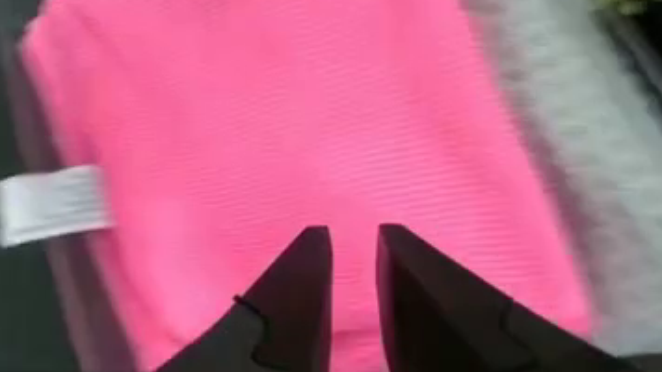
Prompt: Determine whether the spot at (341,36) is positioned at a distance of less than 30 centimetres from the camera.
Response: yes

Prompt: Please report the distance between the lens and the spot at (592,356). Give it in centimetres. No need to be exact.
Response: 6 centimetres

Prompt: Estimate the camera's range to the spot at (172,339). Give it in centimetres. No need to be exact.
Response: 17 centimetres

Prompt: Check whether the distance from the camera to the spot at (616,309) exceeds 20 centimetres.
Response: no

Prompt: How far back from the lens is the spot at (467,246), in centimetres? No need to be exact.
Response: 16 centimetres

